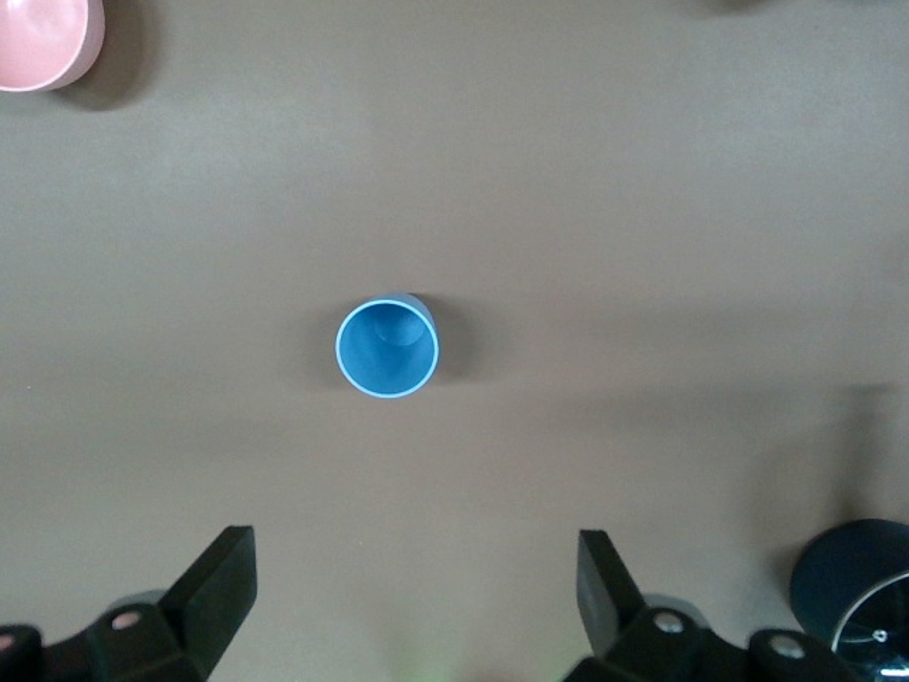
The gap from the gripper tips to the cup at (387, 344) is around 0.37 m.
